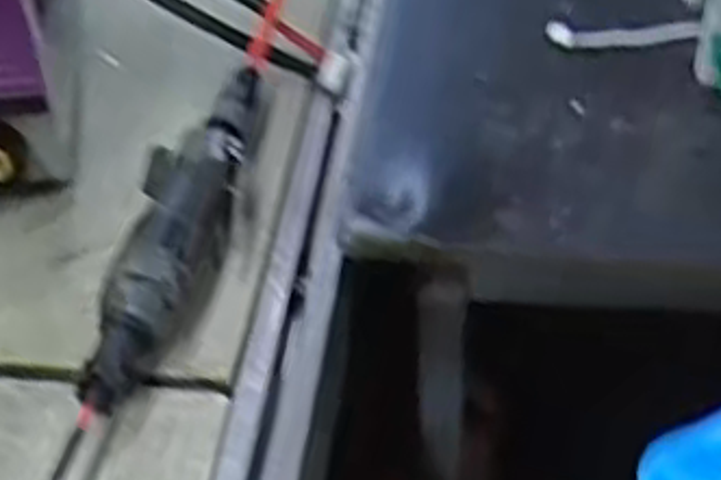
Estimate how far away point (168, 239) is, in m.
0.634
